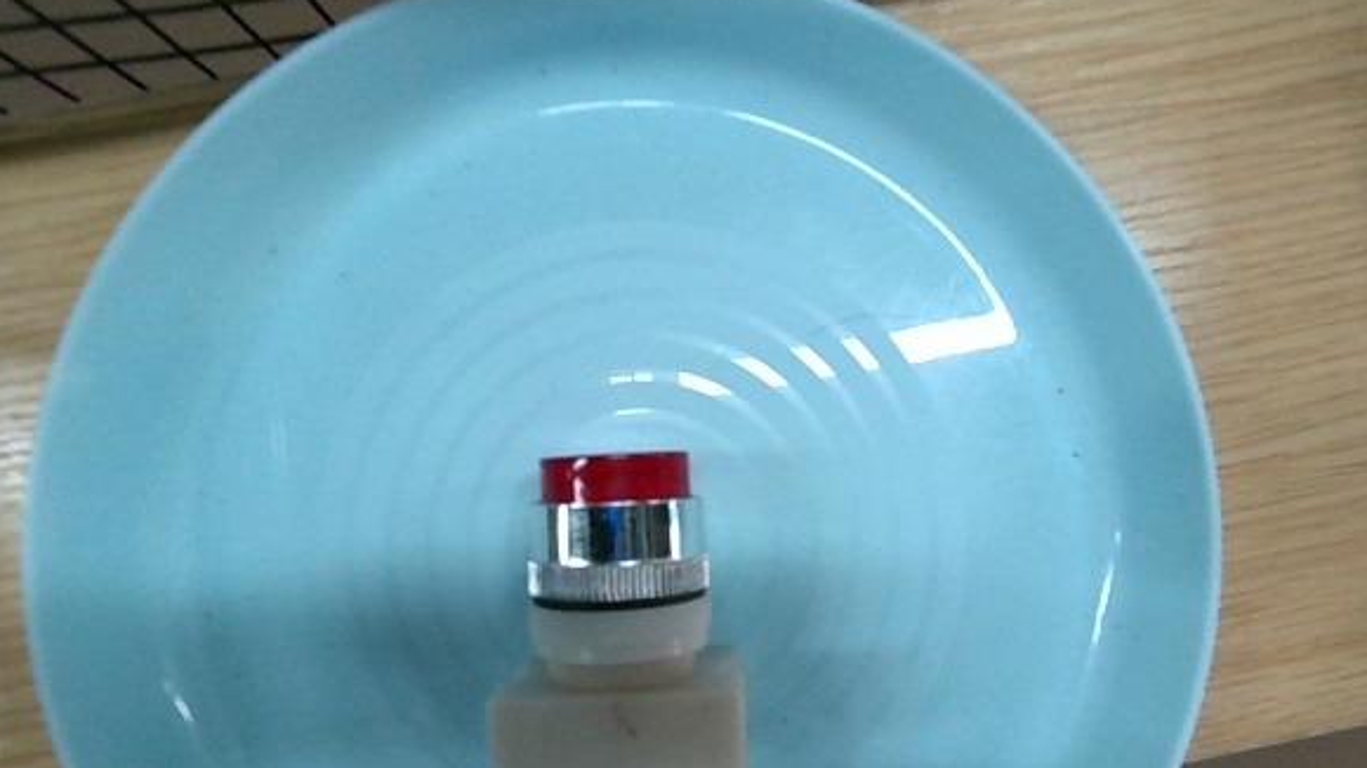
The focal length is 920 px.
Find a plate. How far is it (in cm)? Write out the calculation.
Location: (286, 382)
Endpoints: (29, 500), (1217, 500)
Apparent span = 1217 - 29 = 1188 px
Actual span ≈ 19.4 cm
Distance from the camera = focal length · actual span / apparent span = 920 · 19.4 / 1188 = 15.0 cm
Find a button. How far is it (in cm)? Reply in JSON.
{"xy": [616, 594], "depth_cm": 13.3}
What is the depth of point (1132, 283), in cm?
15.6
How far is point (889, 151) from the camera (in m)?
0.162
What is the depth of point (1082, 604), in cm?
16.8
